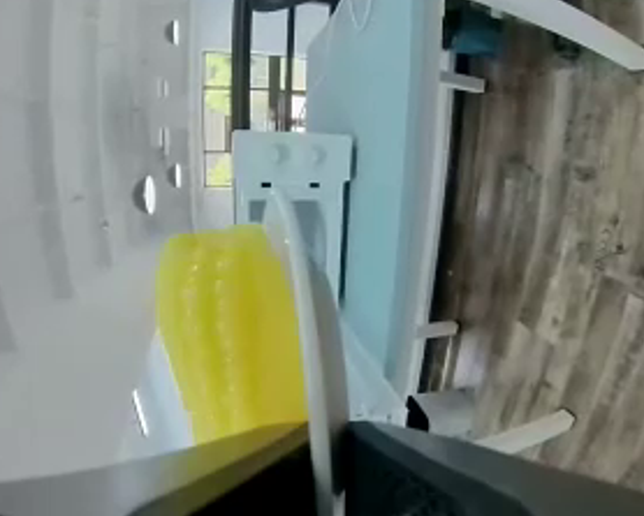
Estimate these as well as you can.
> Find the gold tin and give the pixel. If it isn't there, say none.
none
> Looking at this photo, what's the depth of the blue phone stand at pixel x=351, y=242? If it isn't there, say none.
none
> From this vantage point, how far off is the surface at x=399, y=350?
622 mm
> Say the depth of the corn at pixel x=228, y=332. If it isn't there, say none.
108 mm
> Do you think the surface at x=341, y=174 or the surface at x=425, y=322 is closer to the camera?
The surface at x=341, y=174
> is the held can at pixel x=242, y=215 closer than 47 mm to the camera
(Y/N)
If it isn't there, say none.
none
